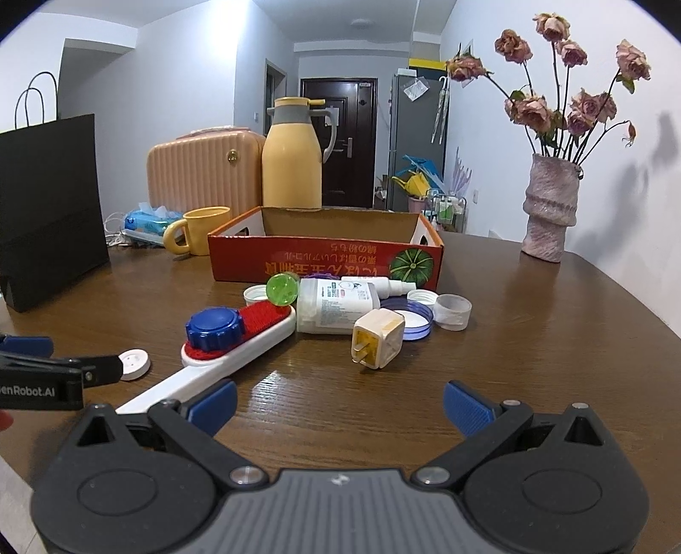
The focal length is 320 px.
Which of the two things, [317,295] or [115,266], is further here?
[115,266]

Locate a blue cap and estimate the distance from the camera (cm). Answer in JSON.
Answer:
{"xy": [215, 328], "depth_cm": 24.8}

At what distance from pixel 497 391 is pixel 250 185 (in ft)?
2.063

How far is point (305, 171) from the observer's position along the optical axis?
642mm

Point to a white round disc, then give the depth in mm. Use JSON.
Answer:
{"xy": [134, 362], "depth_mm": 255}

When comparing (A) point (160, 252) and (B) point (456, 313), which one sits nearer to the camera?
(B) point (456, 313)

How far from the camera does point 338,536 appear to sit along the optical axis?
0.040 m

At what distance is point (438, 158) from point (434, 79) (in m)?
0.857

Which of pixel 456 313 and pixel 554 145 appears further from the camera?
pixel 554 145

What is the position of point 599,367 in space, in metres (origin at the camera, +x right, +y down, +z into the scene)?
(0.301, 0.070, 0.274)

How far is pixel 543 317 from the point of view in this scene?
14.89 inches

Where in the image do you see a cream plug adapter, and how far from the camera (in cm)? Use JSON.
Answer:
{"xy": [377, 337], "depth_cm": 26.6}

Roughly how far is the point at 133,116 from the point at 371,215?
11.404 feet

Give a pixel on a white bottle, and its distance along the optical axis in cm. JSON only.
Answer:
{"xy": [336, 309], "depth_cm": 30.8}

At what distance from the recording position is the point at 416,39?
103.88 inches

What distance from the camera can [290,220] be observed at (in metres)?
0.616

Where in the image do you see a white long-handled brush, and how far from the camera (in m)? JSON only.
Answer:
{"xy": [221, 362], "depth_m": 0.245}

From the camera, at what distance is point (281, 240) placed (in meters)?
0.403

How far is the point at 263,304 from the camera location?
32.6cm

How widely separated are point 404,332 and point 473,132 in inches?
83.65

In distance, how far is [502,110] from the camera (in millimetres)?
1280

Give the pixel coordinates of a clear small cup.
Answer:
(453,311)

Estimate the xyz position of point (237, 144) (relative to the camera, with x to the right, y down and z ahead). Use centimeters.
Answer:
(-22.8, -35.6, 60.1)
